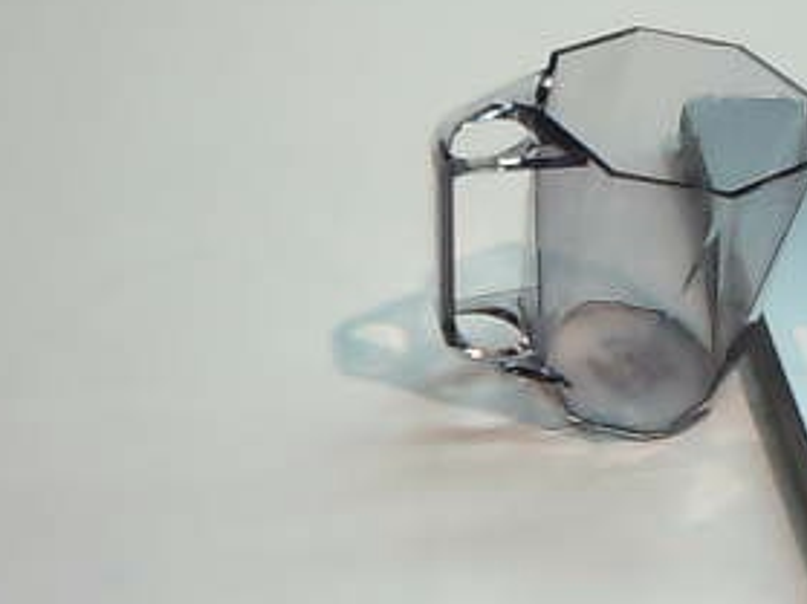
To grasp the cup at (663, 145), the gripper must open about 98 millimetres.
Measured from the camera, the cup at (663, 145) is 396 millimetres away.
